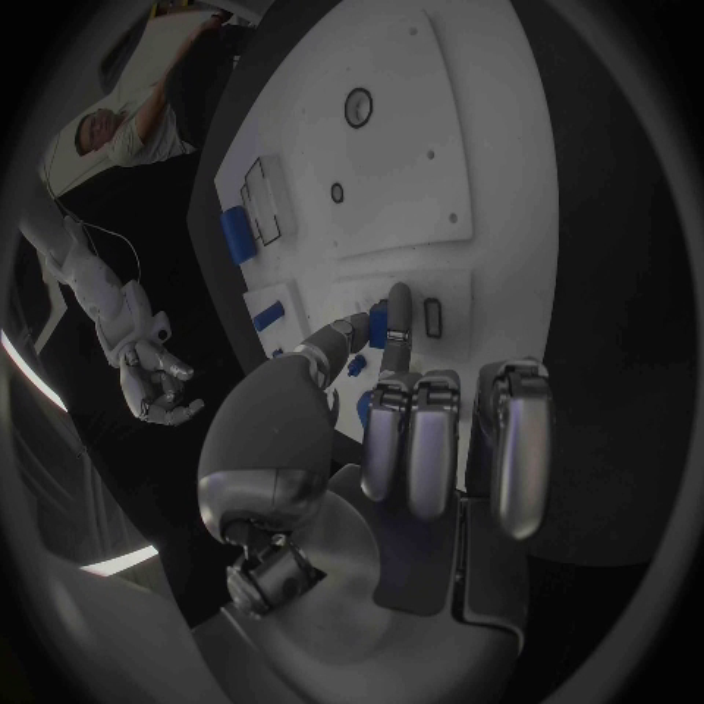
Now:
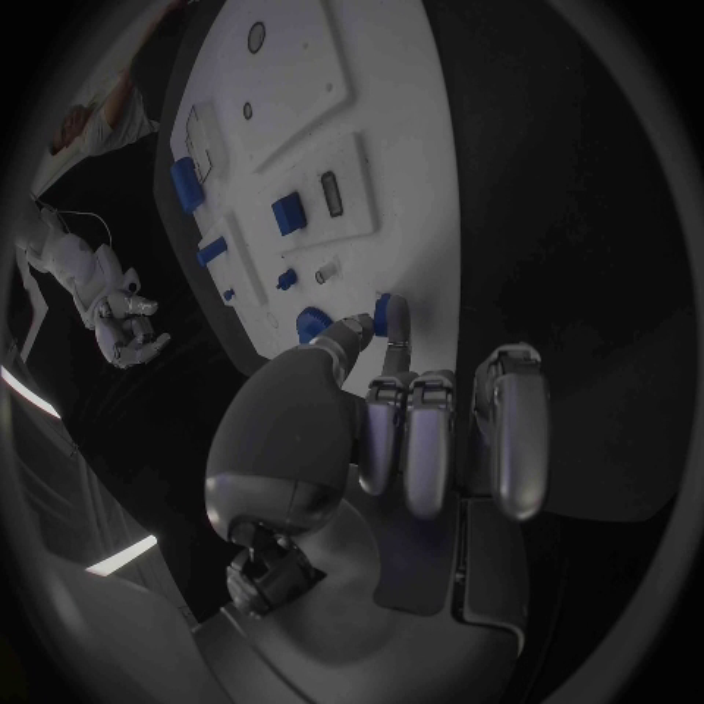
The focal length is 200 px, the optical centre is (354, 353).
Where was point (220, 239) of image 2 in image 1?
[277, 305]
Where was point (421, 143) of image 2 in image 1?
[524, 299]
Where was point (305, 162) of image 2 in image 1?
[409, 279]
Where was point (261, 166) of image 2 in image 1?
[348, 257]
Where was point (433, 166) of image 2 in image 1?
[529, 321]
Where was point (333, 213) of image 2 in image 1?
[430, 335]
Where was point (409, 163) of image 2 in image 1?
[510, 313]
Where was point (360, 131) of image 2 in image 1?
[470, 268]
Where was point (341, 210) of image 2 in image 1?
[439, 335]
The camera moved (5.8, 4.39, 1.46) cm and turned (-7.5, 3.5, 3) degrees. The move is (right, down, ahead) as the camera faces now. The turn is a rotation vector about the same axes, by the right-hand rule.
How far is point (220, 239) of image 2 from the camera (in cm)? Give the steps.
Same point in image 1: (277, 305)
Lens distortion: too large to triangulate
Depth ~ 20.2 cm
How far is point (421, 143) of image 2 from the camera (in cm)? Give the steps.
Same point in image 1: (524, 299)
Lens distortion: too large to triangulate
Depth ~ 7.7 cm
